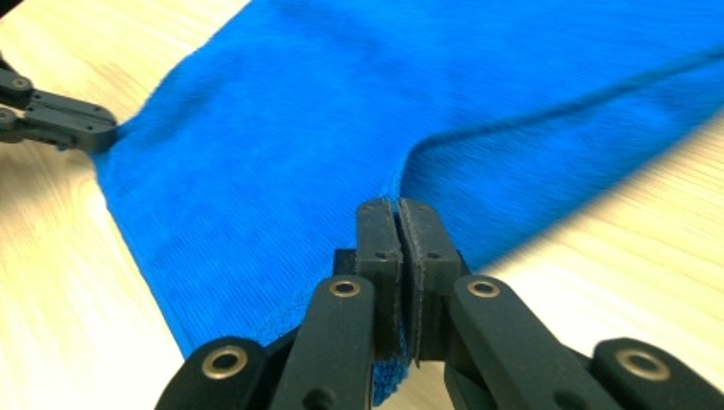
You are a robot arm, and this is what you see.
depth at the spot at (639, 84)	5.6 in
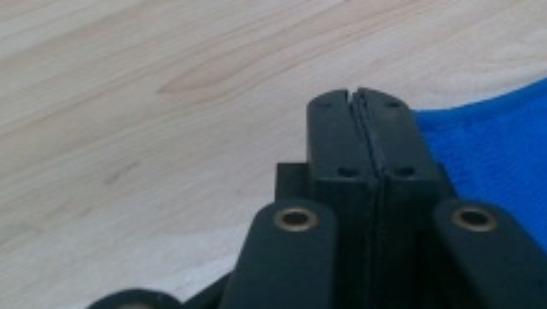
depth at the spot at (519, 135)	8.5 in
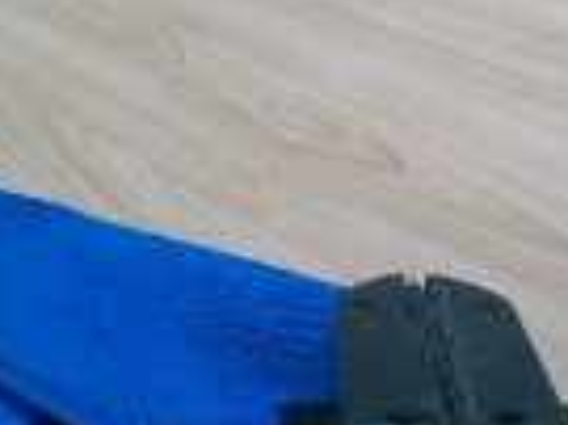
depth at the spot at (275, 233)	11.4 in
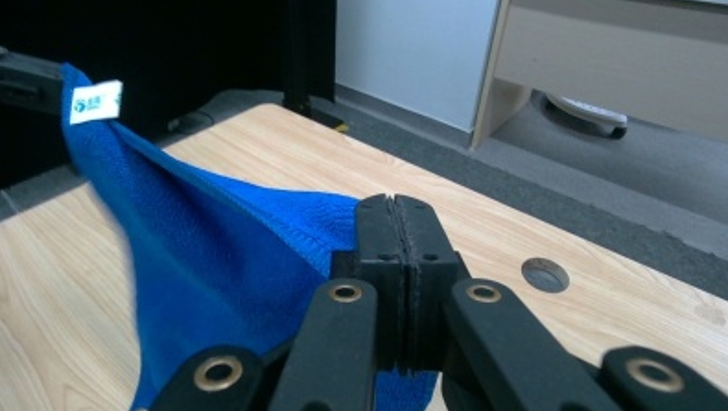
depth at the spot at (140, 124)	63.3 in
